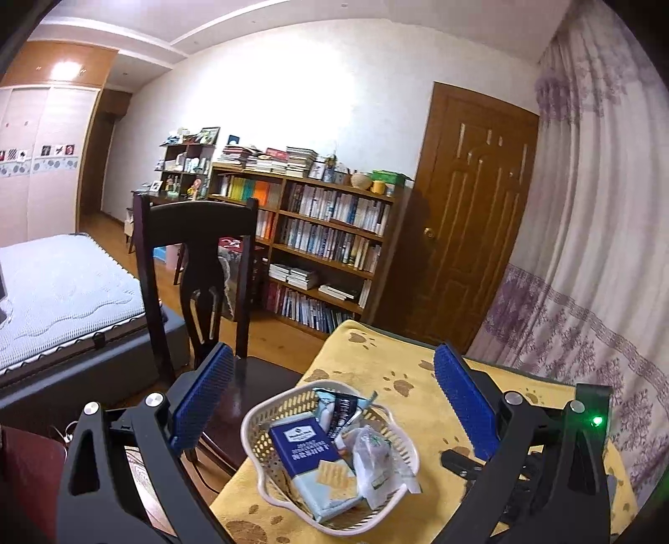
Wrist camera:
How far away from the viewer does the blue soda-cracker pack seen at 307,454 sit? It's roughly 7.9in from the lens.
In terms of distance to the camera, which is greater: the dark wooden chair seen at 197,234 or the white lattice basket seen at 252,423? The dark wooden chair is deeper.
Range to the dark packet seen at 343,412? Close to 9.9in.
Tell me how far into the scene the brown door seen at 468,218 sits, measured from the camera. It's 62.3in away.
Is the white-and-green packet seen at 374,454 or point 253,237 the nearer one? The white-and-green packet seen at 374,454 sits closer.
